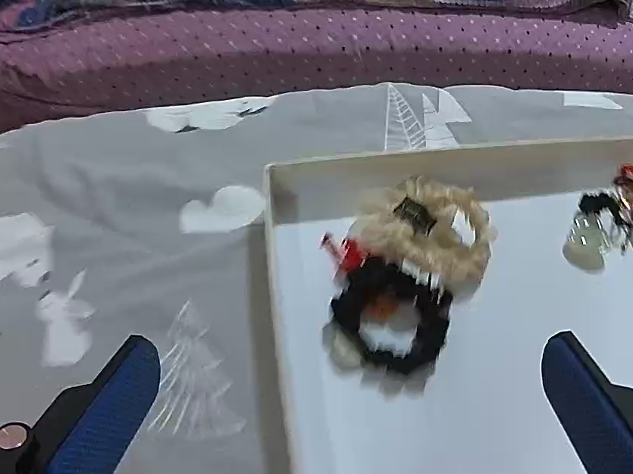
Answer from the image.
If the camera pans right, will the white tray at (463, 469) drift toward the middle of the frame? yes
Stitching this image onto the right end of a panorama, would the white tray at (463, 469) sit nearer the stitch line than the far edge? no
